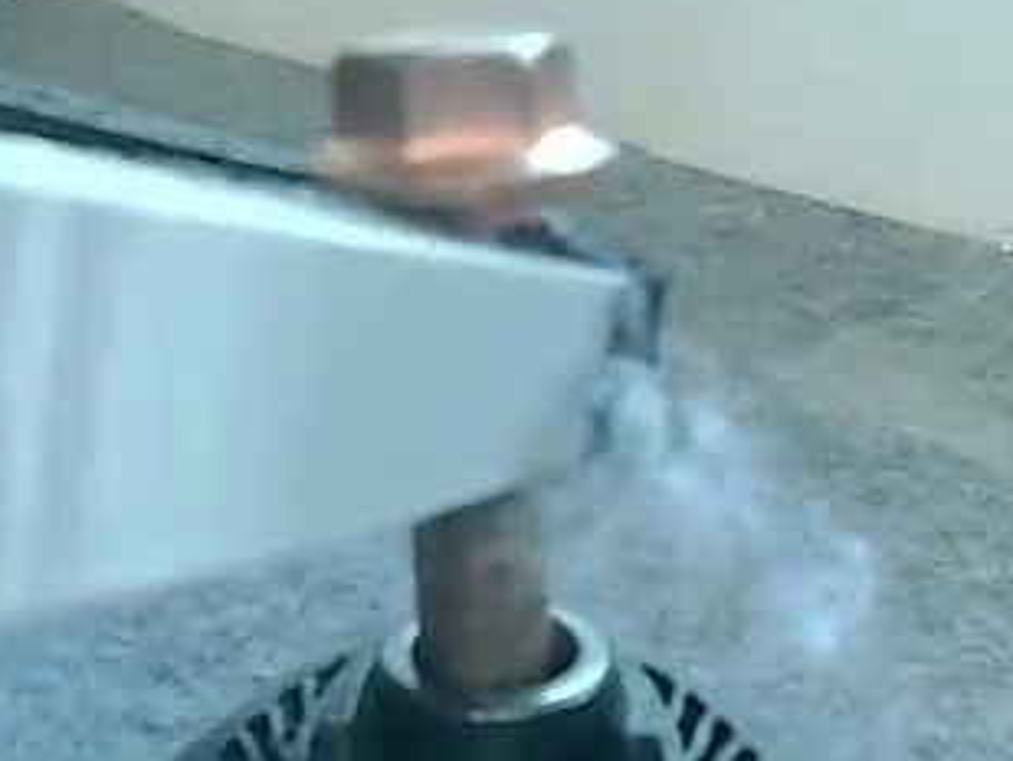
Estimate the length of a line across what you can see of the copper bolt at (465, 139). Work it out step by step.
Real span: about 1.2 cm
Endpoints: (465, 37), (465, 214)
Span in pixels = 214 - 37 = 177 px
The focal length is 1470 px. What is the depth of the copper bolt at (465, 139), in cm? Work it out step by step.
Distance = focal length * real span / span in pixels = 1470 * 1.2 / 177 = 10.0 cm
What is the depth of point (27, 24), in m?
0.735
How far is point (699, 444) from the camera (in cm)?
40.0
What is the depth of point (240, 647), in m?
0.328
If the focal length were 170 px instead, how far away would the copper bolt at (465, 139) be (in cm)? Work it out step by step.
Distance = focal length * real span / span in pixels = 170 * 1.2 / 177 = 1.2 cm
